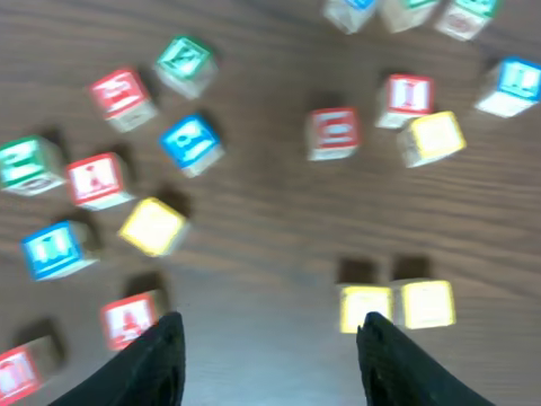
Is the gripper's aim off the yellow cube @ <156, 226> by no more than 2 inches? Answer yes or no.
no
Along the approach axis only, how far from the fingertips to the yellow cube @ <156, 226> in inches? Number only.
5.8
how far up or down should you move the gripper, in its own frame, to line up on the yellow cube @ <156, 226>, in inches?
2.0 down
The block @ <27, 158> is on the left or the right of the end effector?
left
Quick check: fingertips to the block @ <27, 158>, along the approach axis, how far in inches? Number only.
6.6
